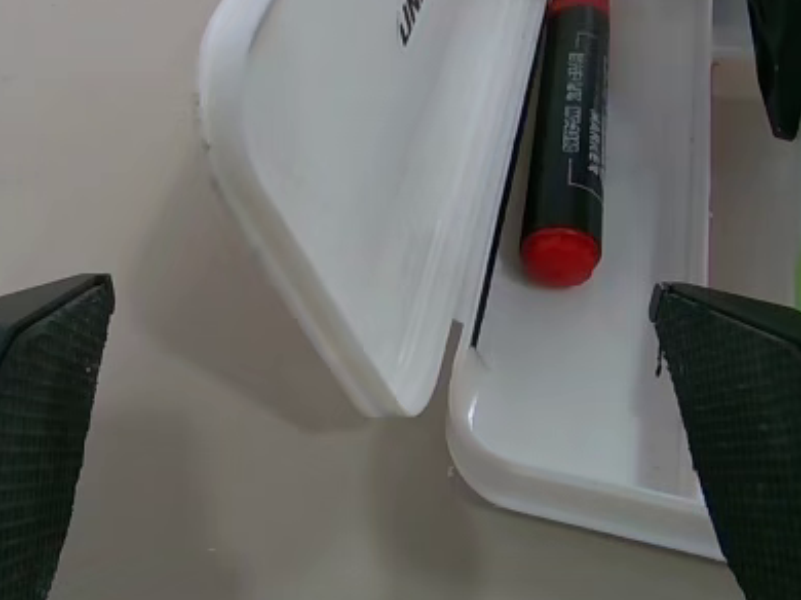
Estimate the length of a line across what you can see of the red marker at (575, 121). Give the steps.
True span ~ 1.5 cm
Opposite edges: (536, 119), (604, 124)
Span in the image = sqrt((604 - 536)**2 + (124 - 119)**2) = 68 px
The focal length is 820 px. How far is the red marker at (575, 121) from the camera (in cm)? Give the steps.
Depth = focal length * true span / span in the image = 820 * 1.5 / 68 = 18.1 cm
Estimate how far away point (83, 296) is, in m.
0.092
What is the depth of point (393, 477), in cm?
16.4
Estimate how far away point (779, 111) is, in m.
0.175
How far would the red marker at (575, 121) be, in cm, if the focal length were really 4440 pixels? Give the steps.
Depth = focal length * true span / span in the image = 4440 * 1.5 / 68 = 97.9 cm
